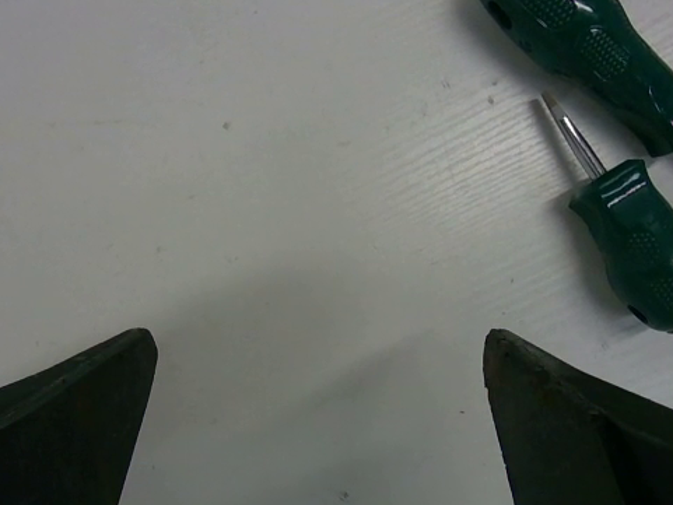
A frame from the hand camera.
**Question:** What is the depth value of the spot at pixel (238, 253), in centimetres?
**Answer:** 21.2 centimetres.

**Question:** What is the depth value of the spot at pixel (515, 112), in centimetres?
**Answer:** 20.6 centimetres.

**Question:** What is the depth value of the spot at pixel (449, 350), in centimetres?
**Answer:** 20.8 centimetres.

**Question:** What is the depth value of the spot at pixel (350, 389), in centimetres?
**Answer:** 21.0 centimetres.

